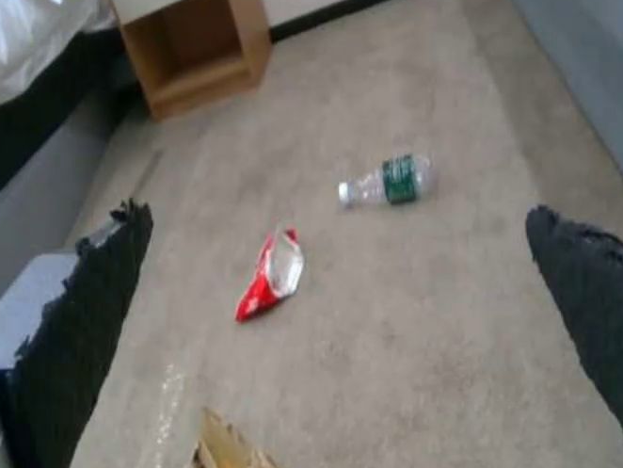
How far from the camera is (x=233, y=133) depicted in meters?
1.33

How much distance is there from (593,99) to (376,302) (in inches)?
17.94

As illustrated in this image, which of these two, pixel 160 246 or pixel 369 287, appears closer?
pixel 369 287

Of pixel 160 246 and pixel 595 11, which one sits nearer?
pixel 595 11

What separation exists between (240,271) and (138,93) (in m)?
1.23

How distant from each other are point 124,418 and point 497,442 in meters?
0.55

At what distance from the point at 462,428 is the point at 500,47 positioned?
2.756 ft

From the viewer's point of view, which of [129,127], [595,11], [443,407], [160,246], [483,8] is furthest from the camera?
[129,127]

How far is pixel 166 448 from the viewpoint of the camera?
667 mm

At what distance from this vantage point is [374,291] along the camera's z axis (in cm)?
74.2

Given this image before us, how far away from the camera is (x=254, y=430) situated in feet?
2.10

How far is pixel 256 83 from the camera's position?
1510 millimetres

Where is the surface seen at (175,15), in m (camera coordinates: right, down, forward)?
(-0.505, -0.610, 1.677)

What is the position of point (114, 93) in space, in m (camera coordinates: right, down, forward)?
(-0.745, -0.399, 1.707)

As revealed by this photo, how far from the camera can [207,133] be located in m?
1.39

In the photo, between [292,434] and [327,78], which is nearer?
[292,434]

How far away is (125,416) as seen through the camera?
73.3 cm

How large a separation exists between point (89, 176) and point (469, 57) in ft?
3.71

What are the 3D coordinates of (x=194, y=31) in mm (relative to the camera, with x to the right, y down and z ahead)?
(-437, -568, 1689)

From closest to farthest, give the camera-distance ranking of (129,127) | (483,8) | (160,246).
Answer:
(160,246) → (483,8) → (129,127)

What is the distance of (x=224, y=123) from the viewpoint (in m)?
1.39

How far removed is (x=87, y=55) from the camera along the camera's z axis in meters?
1.44

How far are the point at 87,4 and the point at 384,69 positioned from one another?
0.88 m
